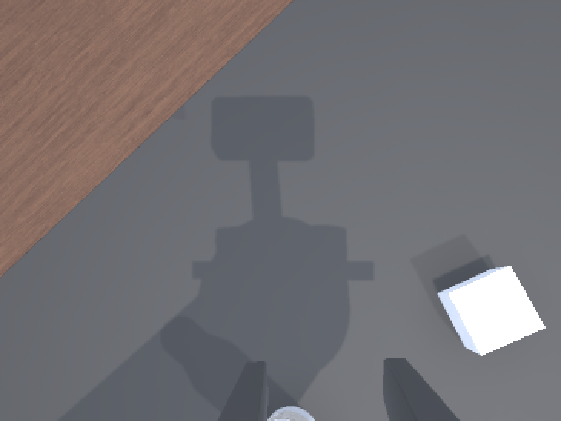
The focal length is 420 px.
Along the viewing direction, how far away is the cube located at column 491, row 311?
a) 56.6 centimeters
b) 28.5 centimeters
b
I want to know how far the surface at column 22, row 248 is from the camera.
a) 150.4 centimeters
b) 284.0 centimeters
a
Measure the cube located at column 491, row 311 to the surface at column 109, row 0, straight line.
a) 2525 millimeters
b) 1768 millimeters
b
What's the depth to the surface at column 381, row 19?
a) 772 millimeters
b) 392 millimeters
b
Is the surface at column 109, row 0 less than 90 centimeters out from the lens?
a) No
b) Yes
a
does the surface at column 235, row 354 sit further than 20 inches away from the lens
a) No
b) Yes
a
